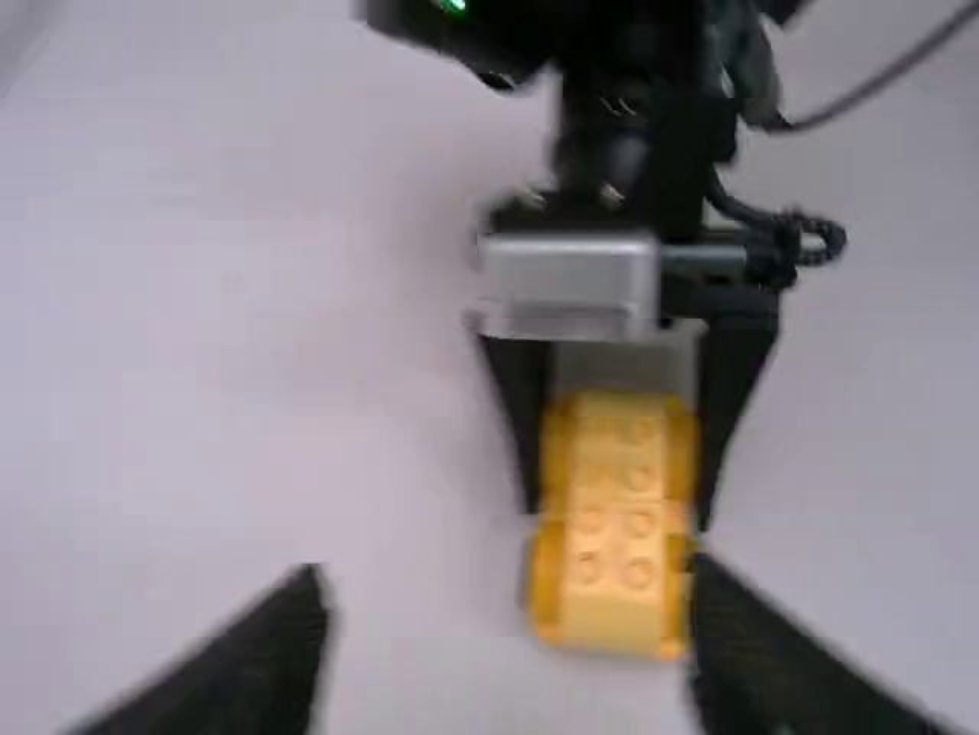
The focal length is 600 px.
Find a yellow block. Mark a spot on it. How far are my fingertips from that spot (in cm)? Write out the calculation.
Where the fingertips would meet: at (505, 590), depth ≈ 9.5 cm
Yellow block: at (609, 585), depth ≈ 19.8 cm
Ahead = object depth − fingertip depth = 19.8 − 9.5 = 10.3 cm
Right of the fingertips ≈ 3.5 cm
Down from the fingertips ≈ 3.6 cm
Total distance = √(ahead² + right² + down²) = √(10.3² + 3.5² + 3.6²) = 11.5 cm
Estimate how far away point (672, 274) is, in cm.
18.3
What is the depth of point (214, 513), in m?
0.263
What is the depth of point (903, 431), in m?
0.247
